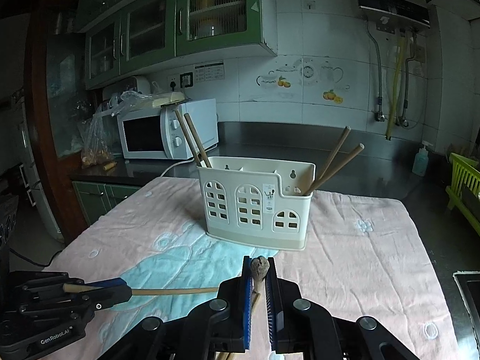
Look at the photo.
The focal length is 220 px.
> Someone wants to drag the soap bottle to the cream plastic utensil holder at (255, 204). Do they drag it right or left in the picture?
left
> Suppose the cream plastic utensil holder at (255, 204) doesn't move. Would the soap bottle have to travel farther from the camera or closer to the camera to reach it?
closer
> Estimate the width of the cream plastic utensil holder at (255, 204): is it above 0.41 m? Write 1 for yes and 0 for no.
0
